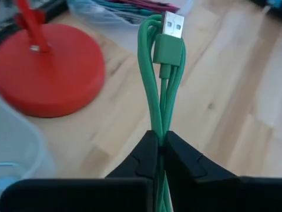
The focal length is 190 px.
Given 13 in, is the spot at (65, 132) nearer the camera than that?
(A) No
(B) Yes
(B) Yes
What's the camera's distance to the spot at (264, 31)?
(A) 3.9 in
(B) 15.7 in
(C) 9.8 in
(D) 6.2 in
(B) 15.7 in
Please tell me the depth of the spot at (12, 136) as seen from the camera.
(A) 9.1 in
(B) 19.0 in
(A) 9.1 in
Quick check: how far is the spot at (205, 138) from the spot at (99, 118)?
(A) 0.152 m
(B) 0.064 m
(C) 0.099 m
(A) 0.152 m
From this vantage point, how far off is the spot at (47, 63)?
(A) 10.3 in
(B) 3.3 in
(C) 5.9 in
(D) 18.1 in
(A) 10.3 in
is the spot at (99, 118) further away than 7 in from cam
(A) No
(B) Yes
(B) Yes
